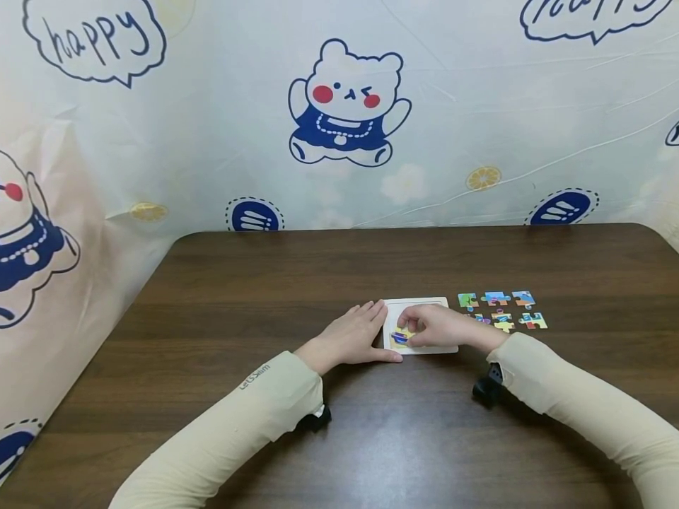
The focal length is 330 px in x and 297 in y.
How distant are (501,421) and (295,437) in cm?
25.8

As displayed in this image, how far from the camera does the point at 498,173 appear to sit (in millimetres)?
569

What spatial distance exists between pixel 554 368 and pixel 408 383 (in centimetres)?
19.1

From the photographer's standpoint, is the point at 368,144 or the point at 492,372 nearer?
the point at 492,372

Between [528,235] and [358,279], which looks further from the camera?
[528,235]

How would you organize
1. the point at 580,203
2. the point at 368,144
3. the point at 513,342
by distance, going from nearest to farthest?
the point at 513,342 → the point at 368,144 → the point at 580,203

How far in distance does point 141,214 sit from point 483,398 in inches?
26.26

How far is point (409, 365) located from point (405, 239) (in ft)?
1.011

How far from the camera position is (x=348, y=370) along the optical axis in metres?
0.477

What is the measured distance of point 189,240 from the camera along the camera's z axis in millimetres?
774

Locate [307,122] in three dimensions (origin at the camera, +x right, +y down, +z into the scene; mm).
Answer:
(-49, -232, 538)

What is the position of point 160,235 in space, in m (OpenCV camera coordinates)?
(-0.356, -0.042, 0.725)

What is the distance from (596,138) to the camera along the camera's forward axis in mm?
490

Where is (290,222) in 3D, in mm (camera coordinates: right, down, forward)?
(-101, -75, 728)

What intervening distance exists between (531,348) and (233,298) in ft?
1.546

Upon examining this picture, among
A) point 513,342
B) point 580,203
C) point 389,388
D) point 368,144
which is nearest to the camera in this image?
point 513,342

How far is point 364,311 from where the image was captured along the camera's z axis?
517 millimetres

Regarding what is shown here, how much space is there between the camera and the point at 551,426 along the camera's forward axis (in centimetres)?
38.5

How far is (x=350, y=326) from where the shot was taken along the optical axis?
0.455 meters

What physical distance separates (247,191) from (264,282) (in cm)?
21.1

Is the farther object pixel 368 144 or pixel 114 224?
pixel 114 224

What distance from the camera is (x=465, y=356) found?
467 millimetres

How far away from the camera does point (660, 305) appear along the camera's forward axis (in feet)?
1.597
